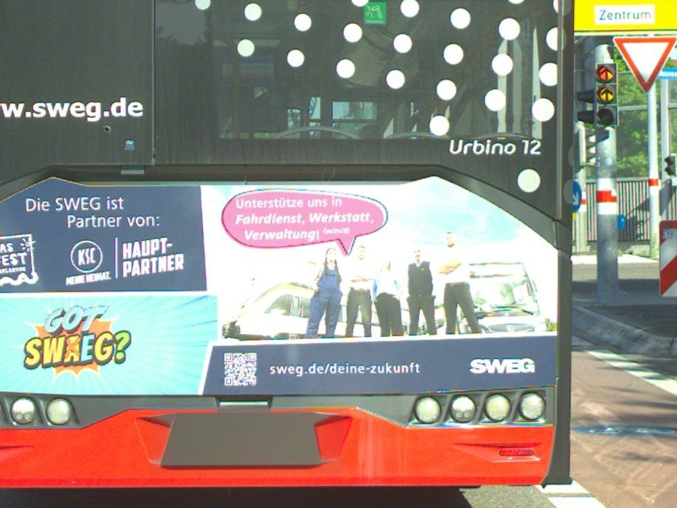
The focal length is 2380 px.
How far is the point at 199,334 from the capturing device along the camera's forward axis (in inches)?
356

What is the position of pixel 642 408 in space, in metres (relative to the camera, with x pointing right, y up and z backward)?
(2.19, -1.10, -17.18)

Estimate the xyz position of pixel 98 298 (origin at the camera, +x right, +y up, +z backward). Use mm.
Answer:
(-914, -170, -9071)

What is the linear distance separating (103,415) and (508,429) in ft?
5.06

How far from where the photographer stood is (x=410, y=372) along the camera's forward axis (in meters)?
9.09

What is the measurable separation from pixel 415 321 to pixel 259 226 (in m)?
0.80

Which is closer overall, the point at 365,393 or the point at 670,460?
the point at 365,393

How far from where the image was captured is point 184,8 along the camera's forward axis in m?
8.99

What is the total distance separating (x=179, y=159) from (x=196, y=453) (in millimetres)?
1132

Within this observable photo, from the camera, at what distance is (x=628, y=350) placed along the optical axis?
23.3 metres

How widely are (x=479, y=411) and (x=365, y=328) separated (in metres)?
0.55

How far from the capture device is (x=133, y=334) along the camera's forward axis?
904cm

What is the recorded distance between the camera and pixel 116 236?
29.6 feet

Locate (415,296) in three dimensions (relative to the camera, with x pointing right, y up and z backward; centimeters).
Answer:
(29, -16, -906)

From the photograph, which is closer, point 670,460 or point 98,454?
point 98,454

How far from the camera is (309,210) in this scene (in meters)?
9.44

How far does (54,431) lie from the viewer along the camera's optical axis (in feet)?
30.3

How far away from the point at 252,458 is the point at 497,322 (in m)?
1.07

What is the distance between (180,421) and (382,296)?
0.91 metres

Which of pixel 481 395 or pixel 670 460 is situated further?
pixel 670 460

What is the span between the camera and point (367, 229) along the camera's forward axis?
9.04 meters
